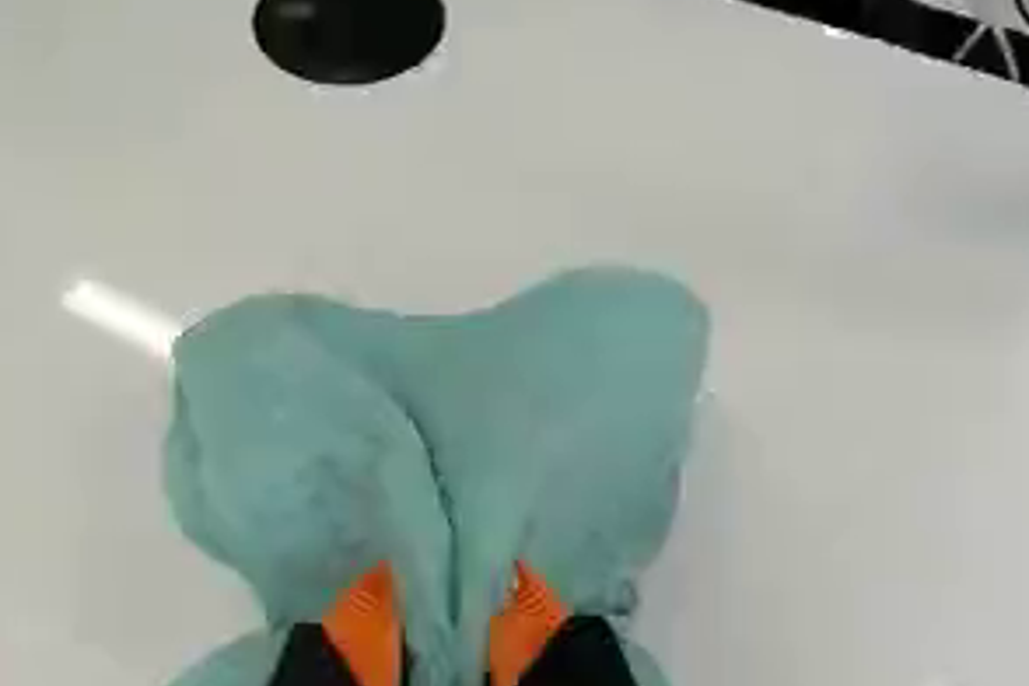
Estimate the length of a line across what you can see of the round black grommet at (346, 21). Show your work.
Physical size ≈ 9.0 cm
Edge pixels: (253, 21), (446, 21)
Size in pixels = 446 − 253 = 193 px
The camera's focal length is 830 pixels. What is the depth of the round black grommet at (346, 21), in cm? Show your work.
Distance from the camera = focal length × physical size ÷ size in pixels = 830 × 9.0 ÷ 193 = 38.7 cm
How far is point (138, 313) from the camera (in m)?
0.317
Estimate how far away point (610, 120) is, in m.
0.362
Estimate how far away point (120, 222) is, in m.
0.337
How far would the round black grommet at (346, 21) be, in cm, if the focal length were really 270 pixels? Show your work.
Distance from the camera = focal length × physical size ÷ size in pixels = 270 × 9.0 ÷ 193 = 12.6 cm
